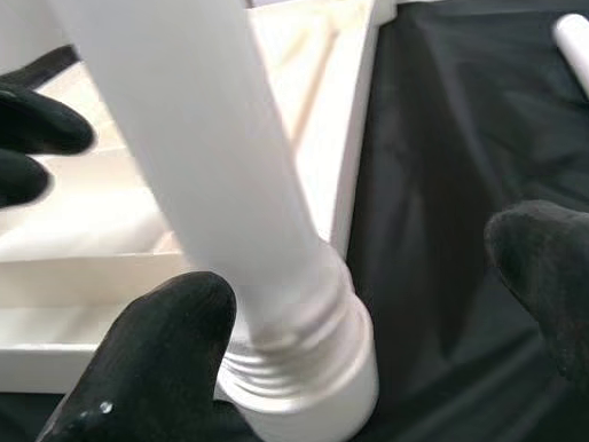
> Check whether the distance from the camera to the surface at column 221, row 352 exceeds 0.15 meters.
no
